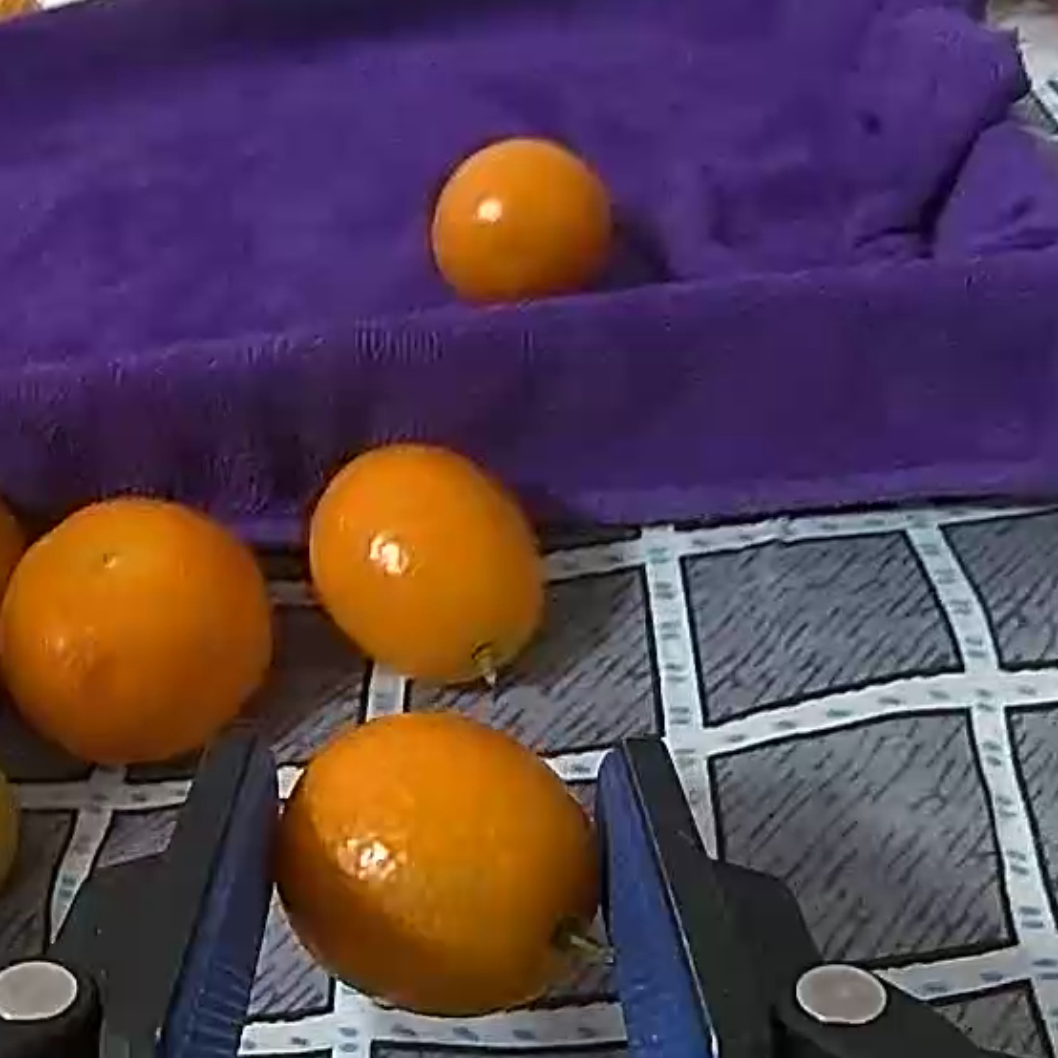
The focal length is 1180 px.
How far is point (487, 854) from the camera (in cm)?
10.3
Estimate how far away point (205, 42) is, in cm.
33.7
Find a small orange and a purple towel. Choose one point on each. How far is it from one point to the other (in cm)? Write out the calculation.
Small orange: pixel (132, 623), depth: about 15.5 cm
Purple towel: pixel (111, 243), depth: about 27.7 cm
Difference across the image: about 8.6 cm
Depth difference = 27.7 - 15.5 = 12.2 cm
Distance = sqrt(difference across the image^2 + depth difference^2) = sqrt(8.6^2 + 12.2^2) = 14.9 cm
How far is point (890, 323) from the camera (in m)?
0.163
